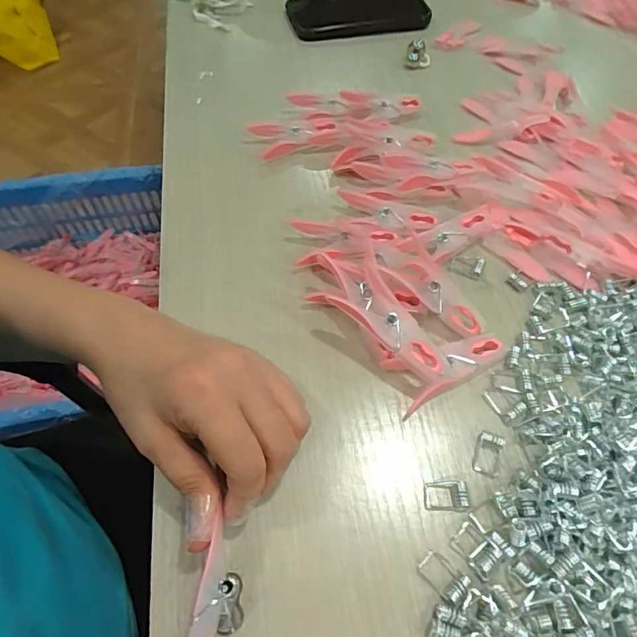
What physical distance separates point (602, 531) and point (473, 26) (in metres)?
0.50

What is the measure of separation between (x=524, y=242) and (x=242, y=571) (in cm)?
28.9

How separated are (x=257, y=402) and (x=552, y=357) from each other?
19.4 cm

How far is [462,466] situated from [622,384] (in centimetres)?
11.6

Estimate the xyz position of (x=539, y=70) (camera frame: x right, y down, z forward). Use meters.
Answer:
(0.226, -0.253, 0.473)

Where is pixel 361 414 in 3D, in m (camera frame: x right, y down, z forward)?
(0.026, 0.057, 0.274)

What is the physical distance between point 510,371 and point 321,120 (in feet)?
0.82

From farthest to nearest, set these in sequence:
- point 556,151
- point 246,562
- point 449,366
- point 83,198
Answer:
point 83,198 > point 556,151 > point 449,366 > point 246,562

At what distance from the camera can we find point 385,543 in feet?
0.77

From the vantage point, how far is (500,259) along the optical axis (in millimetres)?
338

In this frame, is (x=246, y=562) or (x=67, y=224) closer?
(x=246, y=562)

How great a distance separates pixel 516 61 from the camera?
0.48 metres

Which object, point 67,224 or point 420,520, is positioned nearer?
point 420,520

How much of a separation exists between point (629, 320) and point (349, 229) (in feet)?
0.64

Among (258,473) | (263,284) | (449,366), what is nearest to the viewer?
(258,473)

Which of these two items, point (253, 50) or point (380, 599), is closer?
point (380, 599)

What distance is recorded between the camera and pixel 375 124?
391 mm

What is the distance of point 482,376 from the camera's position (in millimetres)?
291

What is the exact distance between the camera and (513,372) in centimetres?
29.0

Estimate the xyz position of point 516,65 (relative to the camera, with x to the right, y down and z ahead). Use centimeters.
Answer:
(20.3, -26.0, 47.4)

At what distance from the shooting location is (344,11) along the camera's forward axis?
1.675 feet

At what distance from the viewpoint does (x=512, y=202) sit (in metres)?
0.36

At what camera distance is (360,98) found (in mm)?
399
